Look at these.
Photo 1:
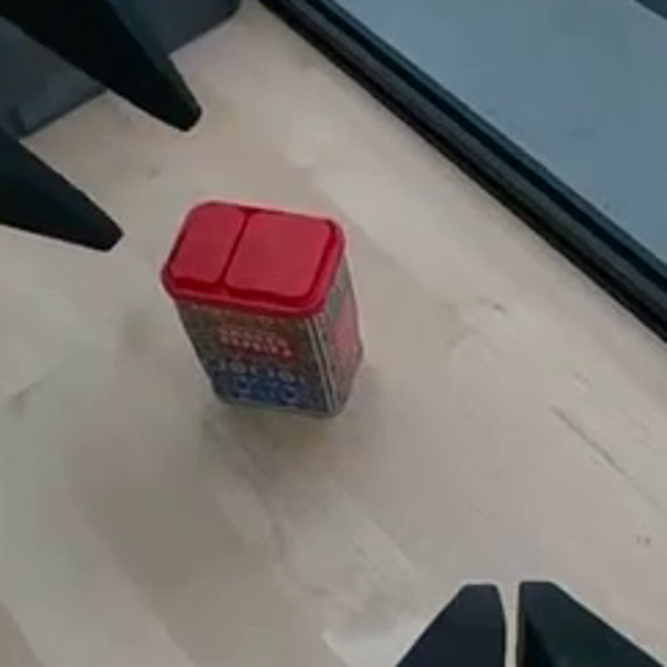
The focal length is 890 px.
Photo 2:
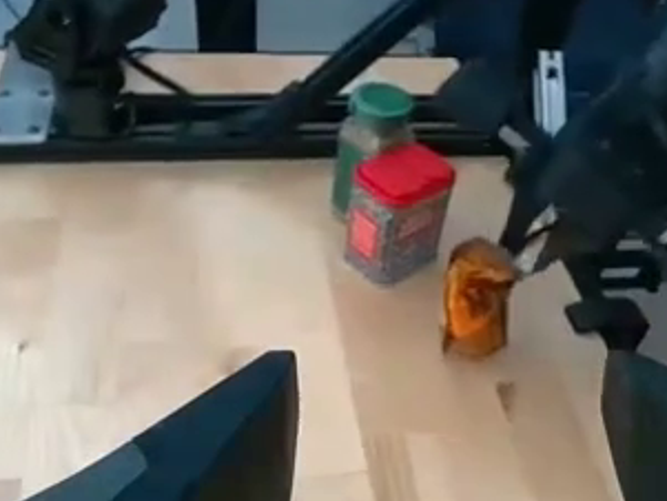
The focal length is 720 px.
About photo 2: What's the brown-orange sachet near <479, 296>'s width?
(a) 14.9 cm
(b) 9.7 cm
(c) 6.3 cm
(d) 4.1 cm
(d)

